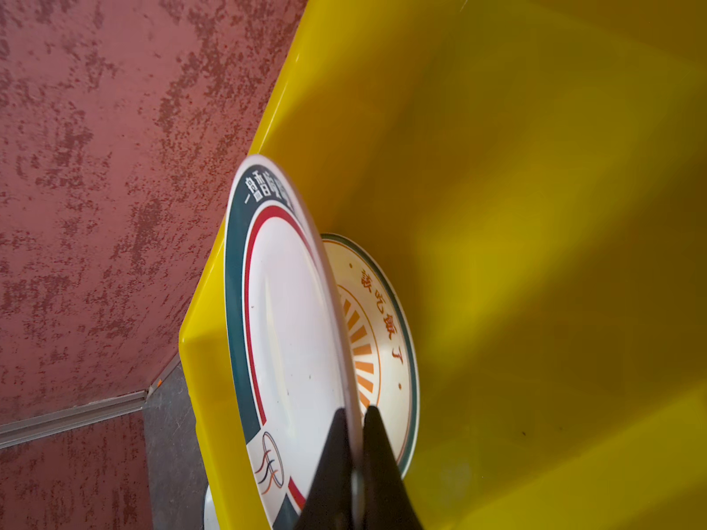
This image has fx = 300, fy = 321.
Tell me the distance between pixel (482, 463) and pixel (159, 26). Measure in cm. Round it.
around 31 centimetres
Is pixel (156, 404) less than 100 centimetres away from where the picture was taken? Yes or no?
yes
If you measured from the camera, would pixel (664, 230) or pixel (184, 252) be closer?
pixel (664, 230)
